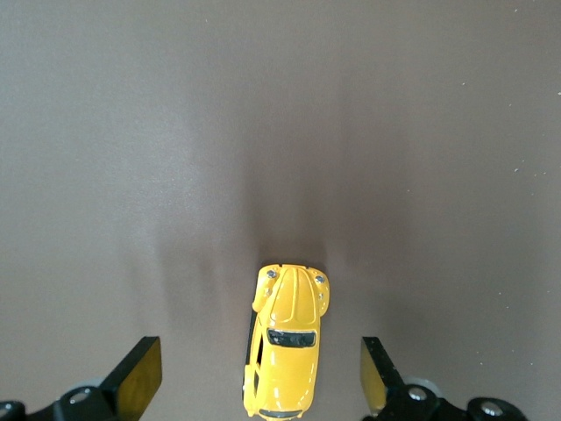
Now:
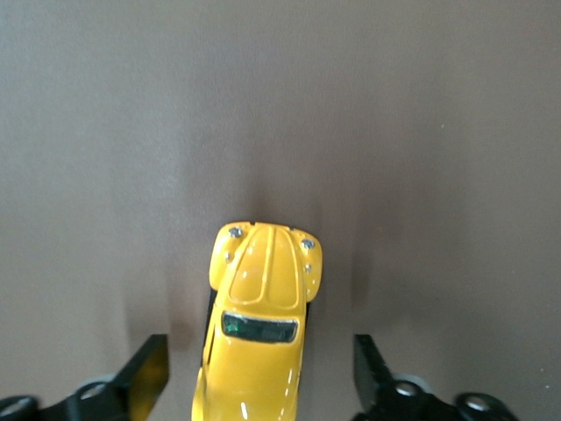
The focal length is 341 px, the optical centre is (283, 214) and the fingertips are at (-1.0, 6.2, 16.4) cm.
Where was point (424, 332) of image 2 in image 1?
[398, 331]
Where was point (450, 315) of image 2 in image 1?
[415, 318]
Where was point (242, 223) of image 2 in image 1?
[273, 265]
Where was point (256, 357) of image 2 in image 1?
[291, 357]
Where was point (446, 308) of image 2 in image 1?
[412, 314]
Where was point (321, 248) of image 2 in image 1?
[328, 281]
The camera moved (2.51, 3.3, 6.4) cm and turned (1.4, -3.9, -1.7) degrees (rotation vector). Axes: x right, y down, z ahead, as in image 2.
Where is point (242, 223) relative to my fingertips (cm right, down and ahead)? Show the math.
Same point in image 1: (273, 265)
Lens distortion: small
Corrected for the turn = (273, 265) rotated by (-1.4, 3.9, 1.7) degrees = (295, 274)
Shift in x = 295 - 242 = 53 px
Pixels from centre = 295 - 283 = 12 px
Depth = (focal length × move right - pixels from centre × move ahead) / shift = (341 × 2.51 - 12 × 6.4) / 53 = (855.91 - 76.8) / 53 = 779.11 / 53 = 14.7 cm
Right of the camera = (x - centre x) × depth / focal length = (242 - 283) × 14.7 / 341 = -1.8 cm
Down from the camera = (y - centre y) × depth / focal length = (223 - 214) × 14.7 / 341 = 0.4 cm
Offset = (right, down, depth) - fingertips = (-1.8, 0.4, 14.7) - (-1.0, 6.2, 16.4) = (-0.8, -5.8, -1.7) cm
Would closing now pinch that exact spot? no
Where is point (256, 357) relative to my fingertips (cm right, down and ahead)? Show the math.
Same point in image 1: (291, 357)
Lens distortion: small
Corrected for the turn = (291, 357) rotated by (-1.4, 3.9, 1.7) degrees = (310, 368)
Shift in x = 310 - 256 = 54 px
Pixels from centre = 310 - 283 = 27 px
Depth = (focal length × move right - pixels from centre × move ahead) / shift = (341 × 2.51 - 27 × 6.4) / 54 = (855.91 - 172.8) / 54 = 683.11 / 54 = 12.7 cm
Right of the camera = (x - centre x) × depth / focal length = (256 - 283) × 12.7 / 341 = -1.0 cm
Down from the camera = (y - centre y) × depth / focal length = (357 - 214) × 12.7 / 341 = 5.3 cm
Offset = (right, down, depth) - fingertips = (-1.0, 5.3, 12.7) - (-1.0, 6.2, 16.4) = (0.0, -0.9, -3.7) cm
Would closing now pinch that exact spot? maybe
